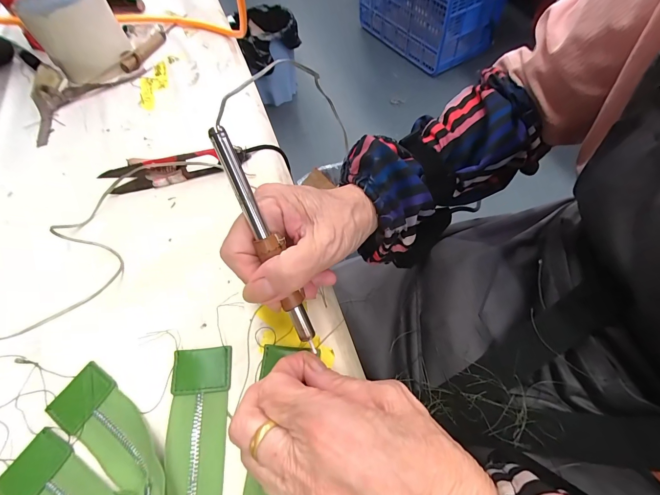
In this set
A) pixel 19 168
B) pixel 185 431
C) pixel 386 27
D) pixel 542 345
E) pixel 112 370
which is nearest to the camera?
pixel 185 431

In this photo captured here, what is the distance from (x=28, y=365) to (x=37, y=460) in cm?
6.3

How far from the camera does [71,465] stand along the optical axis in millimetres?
189

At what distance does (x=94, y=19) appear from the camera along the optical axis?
0.332 metres

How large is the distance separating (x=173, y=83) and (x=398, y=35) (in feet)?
4.045

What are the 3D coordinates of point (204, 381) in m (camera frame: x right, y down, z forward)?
(-0.076, 0.080, 0.201)

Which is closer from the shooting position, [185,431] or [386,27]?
[185,431]

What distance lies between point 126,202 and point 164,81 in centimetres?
15.5

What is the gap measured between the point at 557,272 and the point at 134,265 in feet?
1.175

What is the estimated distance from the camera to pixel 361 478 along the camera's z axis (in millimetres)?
130

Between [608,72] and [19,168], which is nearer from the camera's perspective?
[608,72]

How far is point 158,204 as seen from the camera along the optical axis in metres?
0.277

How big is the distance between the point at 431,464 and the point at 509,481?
0.031 meters

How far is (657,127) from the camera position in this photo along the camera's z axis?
0.192m

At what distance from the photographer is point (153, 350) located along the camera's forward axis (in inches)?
8.62

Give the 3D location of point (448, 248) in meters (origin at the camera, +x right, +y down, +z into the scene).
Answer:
(0.121, 0.001, 0.339)

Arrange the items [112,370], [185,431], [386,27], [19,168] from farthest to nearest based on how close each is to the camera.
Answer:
[386,27]
[19,168]
[112,370]
[185,431]

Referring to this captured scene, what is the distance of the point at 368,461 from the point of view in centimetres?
13.1

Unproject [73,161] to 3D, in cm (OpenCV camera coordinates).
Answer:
(-23.8, -8.0, 31.0)

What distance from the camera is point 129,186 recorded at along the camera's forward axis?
0.280 m

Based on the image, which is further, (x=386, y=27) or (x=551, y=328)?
(x=386, y=27)

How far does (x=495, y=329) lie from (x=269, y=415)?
0.746 ft

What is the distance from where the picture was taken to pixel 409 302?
336 millimetres
